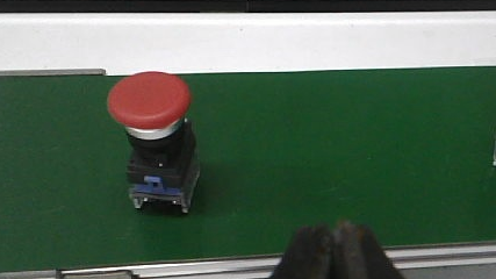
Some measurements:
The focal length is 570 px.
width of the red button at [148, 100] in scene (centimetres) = 3.7
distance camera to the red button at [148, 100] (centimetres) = 27.2
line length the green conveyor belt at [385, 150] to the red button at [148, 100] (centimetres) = 15.2
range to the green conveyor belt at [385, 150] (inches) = 14.1
